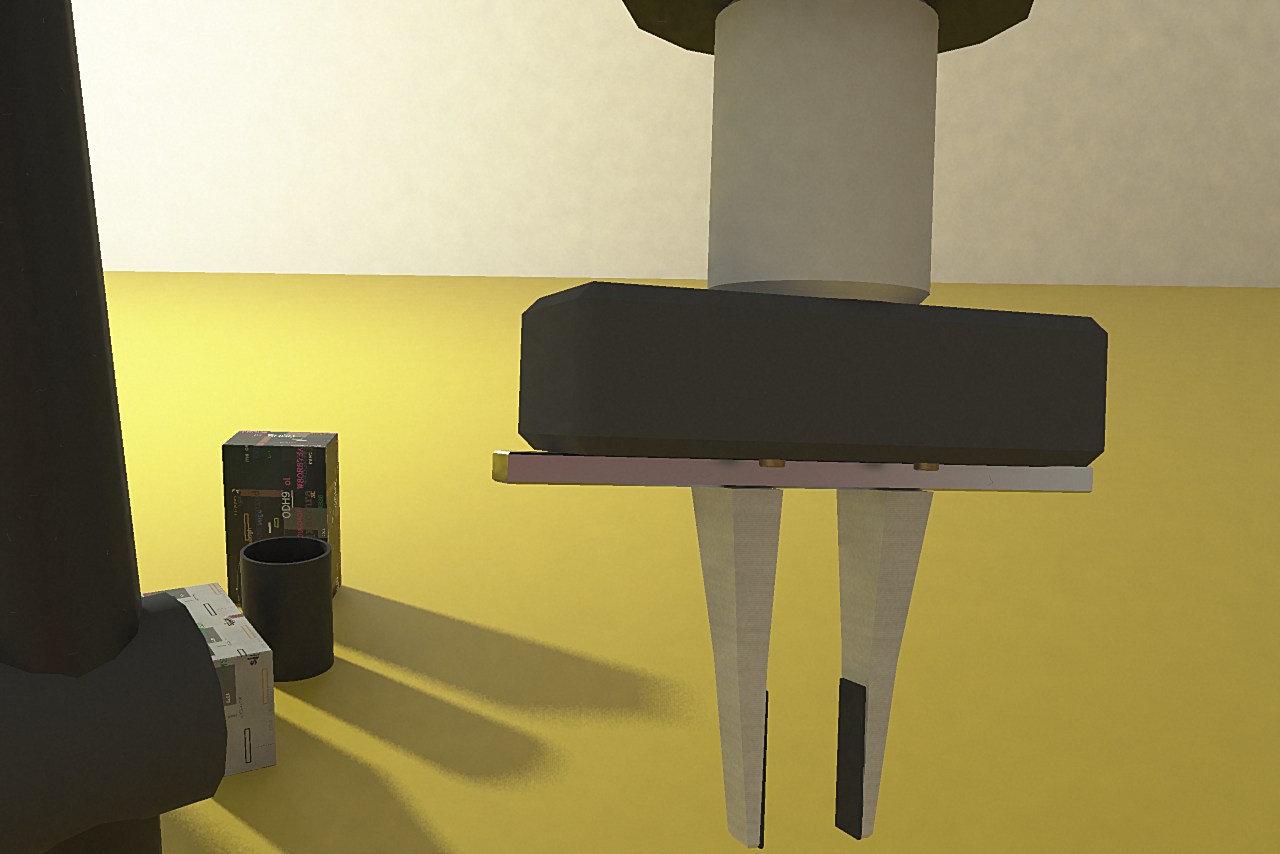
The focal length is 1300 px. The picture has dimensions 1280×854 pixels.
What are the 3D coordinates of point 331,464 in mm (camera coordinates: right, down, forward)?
(-314, 38, 1325)

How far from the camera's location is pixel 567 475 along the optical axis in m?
0.24

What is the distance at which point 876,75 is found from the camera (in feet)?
0.81

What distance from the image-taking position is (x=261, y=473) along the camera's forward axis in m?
1.30

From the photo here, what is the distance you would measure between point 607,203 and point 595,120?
10.21 inches

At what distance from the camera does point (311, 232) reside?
4.03 metres

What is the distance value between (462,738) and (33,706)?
0.51m

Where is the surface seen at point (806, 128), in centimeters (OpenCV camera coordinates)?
(3.2, -5.7, 24.7)

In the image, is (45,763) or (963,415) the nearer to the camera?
(963,415)

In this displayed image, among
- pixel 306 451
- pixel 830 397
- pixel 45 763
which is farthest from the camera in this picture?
pixel 306 451

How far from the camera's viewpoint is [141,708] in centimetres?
61.0

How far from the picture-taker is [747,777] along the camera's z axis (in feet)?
0.85

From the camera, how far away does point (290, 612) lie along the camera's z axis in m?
1.14

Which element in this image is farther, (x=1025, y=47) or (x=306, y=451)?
(x=1025, y=47)

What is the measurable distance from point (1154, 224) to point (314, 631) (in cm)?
394.4

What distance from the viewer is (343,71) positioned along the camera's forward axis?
3.94 metres

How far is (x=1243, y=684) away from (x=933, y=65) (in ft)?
3.67
